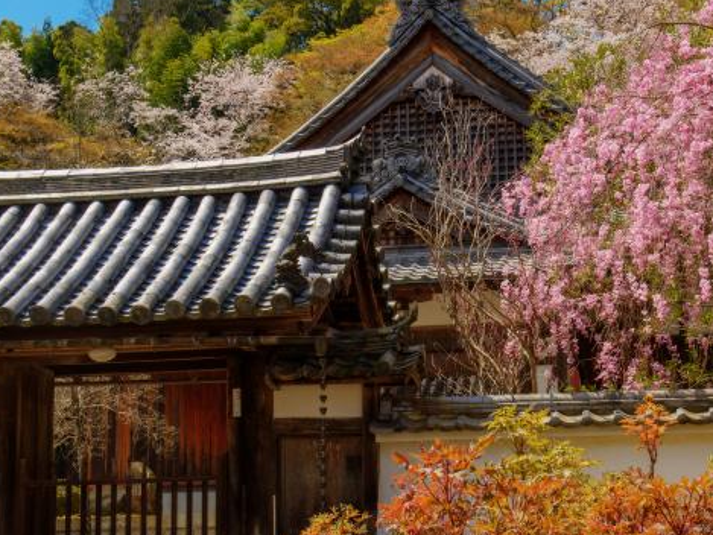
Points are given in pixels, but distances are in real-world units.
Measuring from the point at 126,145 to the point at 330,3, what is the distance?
14498mm

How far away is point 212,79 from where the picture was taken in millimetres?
44306

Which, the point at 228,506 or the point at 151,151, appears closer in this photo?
the point at 228,506

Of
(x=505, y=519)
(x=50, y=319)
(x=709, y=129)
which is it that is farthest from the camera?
(x=709, y=129)

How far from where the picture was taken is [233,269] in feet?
31.6

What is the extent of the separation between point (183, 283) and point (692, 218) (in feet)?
17.8

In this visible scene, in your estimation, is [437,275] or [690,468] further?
[437,275]

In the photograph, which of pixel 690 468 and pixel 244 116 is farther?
pixel 244 116

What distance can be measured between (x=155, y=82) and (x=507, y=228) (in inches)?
1429

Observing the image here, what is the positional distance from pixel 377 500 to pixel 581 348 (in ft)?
23.1

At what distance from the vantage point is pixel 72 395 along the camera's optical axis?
19.3 m

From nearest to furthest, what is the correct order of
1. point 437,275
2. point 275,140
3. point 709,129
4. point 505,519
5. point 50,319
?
point 505,519 → point 50,319 → point 709,129 → point 437,275 → point 275,140

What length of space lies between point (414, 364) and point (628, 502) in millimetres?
5165

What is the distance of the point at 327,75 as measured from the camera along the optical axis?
38.6 meters

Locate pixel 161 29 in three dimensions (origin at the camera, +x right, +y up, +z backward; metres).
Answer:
(-9.68, 11.89, -54.16)

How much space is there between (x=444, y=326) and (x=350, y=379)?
8.84m

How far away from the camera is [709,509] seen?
4.67 meters

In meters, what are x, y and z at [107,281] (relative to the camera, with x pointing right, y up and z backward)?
(-2.24, -0.13, -9.87)

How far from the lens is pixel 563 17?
3446cm

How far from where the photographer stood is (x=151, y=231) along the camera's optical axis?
36.2 feet

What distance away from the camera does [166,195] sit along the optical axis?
11521mm

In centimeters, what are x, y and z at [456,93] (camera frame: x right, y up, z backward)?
(189, 328, -2002)

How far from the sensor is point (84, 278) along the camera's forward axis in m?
10.1
